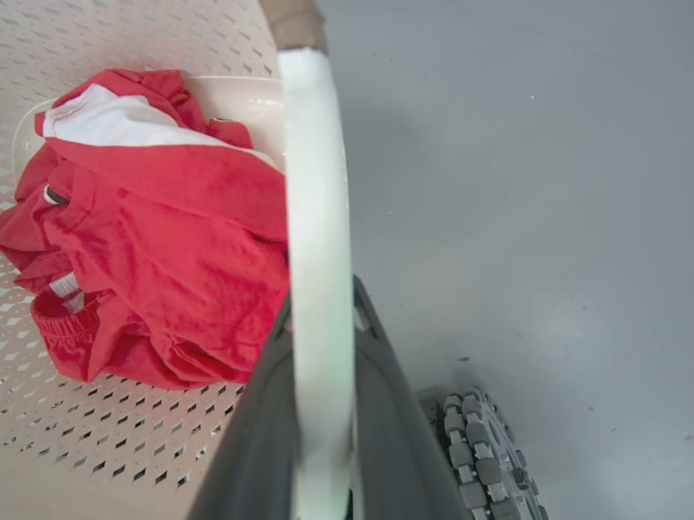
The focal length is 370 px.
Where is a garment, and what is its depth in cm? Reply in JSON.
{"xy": [139, 236], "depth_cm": 21.7}
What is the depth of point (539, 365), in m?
0.260
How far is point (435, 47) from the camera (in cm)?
23.5
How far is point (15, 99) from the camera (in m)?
0.266
